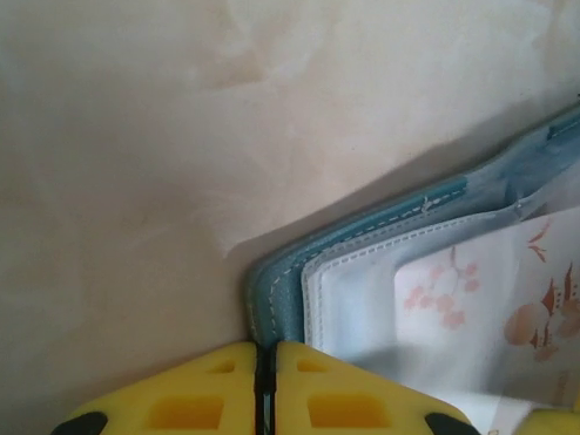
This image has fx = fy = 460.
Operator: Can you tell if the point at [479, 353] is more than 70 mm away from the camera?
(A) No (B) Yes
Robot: (B)
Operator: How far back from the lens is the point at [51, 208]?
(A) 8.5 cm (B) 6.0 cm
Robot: (B)
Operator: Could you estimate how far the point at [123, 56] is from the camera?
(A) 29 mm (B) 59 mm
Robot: (B)
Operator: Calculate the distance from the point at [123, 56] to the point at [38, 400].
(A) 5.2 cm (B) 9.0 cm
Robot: (A)
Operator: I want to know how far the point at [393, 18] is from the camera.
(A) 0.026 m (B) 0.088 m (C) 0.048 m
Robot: (B)
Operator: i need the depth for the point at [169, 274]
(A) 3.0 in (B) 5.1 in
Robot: (A)
